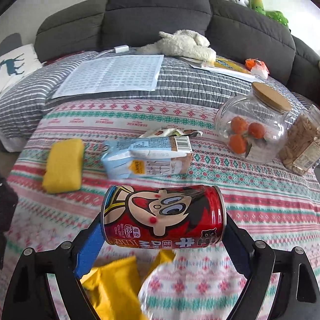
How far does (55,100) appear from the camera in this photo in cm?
32.9

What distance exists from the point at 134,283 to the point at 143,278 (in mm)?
16

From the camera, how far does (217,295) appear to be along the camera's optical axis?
11.6 centimetres

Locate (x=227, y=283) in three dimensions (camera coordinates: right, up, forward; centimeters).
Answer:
(8.3, -14.9, 12.6)

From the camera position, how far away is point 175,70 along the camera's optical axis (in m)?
0.345

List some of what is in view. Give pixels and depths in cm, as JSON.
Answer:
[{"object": "crushed light-blue milk carton", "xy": [147, 157], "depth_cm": 19.0}, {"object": "yellow sponge", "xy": [63, 169], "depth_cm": 18.8}, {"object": "red drink can", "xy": [163, 216], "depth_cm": 9.0}, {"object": "printed sheet", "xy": [111, 76], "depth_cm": 34.1}, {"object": "plush toy", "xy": [184, 44], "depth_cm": 40.8}, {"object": "yellow wrapper", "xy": [113, 285], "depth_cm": 11.5}]

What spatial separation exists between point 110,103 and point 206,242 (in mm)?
334

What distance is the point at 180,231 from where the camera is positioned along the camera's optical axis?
8.7 centimetres

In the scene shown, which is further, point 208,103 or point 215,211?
point 208,103

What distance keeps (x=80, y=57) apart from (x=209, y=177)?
80.5cm

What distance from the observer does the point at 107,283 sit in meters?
0.116

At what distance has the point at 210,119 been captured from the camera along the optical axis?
12.18 inches

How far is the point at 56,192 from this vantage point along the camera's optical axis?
0.184 metres

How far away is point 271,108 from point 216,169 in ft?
0.458

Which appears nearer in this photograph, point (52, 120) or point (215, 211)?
point (215, 211)

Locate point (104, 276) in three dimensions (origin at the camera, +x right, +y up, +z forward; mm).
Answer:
(-63, -125, 121)

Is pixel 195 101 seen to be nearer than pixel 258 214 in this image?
No

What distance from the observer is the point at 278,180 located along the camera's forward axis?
227 mm
